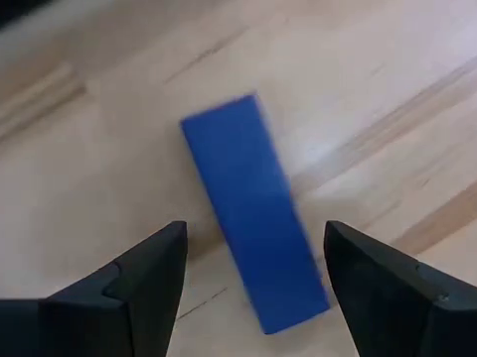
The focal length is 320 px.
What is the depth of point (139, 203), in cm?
10.9
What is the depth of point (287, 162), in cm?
11.3
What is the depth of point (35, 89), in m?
0.102
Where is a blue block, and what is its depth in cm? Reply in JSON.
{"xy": [226, 134], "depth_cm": 9.6}
